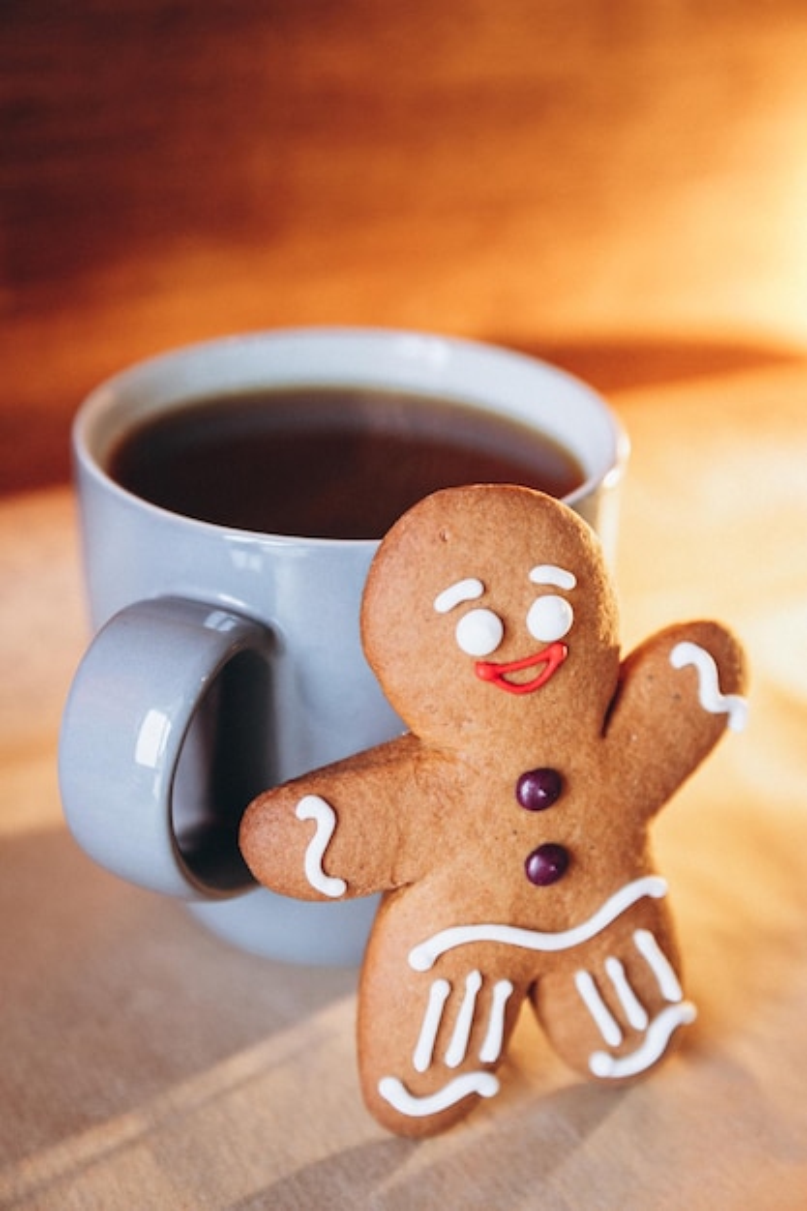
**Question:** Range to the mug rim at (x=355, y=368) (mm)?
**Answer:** Approx. 388 millimeters.

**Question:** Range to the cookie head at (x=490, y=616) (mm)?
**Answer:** Approx. 287 millimeters.

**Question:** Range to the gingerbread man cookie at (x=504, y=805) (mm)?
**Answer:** Approx. 297 millimeters.

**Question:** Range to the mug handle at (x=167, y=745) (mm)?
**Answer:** Approx. 296 millimeters.

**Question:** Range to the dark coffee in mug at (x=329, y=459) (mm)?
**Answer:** Approx. 367 millimeters.

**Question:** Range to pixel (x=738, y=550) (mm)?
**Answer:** Approx. 457 millimeters.

